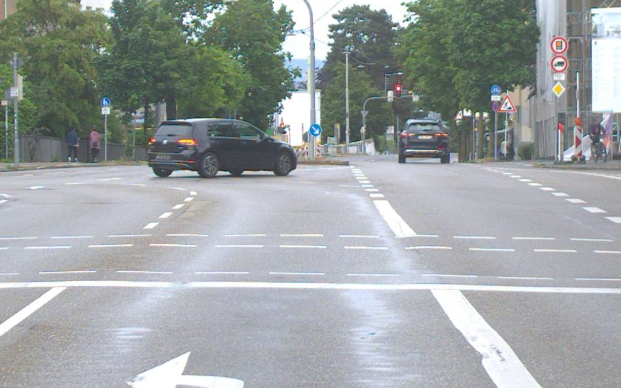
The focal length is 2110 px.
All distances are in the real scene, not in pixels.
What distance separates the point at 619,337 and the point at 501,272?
17.6 feet

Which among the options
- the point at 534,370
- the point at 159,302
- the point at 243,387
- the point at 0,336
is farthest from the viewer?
the point at 159,302

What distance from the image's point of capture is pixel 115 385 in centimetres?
1190

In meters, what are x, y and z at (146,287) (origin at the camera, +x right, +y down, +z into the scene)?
(-1.40, 0.79, 17.96)

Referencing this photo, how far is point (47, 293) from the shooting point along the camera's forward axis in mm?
17305

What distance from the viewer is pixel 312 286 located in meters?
18.1

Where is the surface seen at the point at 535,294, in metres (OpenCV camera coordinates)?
(1.89, 0.83, 17.77)

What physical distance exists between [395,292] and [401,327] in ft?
8.42

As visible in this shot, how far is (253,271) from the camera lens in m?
19.5

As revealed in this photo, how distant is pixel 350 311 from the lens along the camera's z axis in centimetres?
1615

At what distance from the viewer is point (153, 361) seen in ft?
41.8

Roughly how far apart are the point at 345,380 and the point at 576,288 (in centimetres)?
689

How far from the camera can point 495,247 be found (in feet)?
78.4

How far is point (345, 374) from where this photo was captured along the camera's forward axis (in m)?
12.3

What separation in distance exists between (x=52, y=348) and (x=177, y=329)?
5.41 ft

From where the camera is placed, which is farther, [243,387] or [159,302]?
[159,302]

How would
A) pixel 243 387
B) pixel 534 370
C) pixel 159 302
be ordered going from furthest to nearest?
1. pixel 159 302
2. pixel 534 370
3. pixel 243 387

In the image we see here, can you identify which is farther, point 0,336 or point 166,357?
point 0,336

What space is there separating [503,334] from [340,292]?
3382 mm

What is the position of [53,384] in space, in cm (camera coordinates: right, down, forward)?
(-143, 105, 1170)

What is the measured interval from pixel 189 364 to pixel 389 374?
1212mm

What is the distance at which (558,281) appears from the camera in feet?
63.6

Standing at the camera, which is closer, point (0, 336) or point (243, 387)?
point (243, 387)
